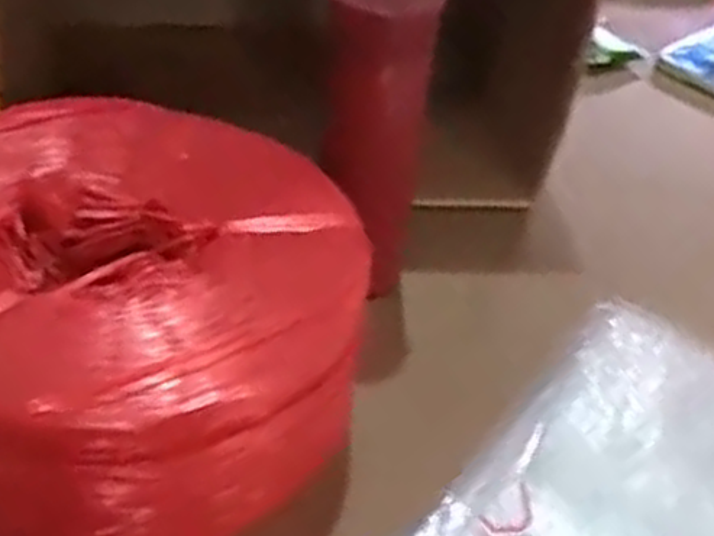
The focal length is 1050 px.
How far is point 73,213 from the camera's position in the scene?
0.58 meters

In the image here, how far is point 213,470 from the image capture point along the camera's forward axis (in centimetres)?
52.2

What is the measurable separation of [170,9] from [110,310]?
54.0 cm

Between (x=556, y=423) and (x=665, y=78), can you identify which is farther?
(x=665, y=78)

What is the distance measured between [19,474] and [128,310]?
9.7cm

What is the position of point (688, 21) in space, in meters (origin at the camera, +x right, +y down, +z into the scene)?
(0.358, -0.267, 1.164)

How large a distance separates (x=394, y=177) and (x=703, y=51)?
0.52 meters

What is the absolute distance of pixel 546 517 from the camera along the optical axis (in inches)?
21.90

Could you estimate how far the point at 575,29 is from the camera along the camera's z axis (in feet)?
2.45

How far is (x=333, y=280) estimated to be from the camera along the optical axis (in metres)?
0.56

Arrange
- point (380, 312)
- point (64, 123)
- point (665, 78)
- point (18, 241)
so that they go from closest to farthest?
point (18, 241) → point (64, 123) → point (380, 312) → point (665, 78)

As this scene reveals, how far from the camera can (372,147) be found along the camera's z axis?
0.68 meters

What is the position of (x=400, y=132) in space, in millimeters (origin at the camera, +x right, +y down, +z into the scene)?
(28, -87, 684)

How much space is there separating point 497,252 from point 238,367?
0.37 metres

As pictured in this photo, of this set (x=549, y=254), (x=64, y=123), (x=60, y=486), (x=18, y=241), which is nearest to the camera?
(x=60, y=486)

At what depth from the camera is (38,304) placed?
0.53 metres

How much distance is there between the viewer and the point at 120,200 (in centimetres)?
59.6

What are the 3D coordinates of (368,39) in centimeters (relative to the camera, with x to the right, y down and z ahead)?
(0.7, -13.4, 62.3)

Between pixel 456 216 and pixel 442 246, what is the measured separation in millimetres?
26

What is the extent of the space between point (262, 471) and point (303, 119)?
0.49 meters

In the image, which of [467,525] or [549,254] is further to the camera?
[549,254]

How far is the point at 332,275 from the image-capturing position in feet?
1.84

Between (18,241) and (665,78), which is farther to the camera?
(665,78)
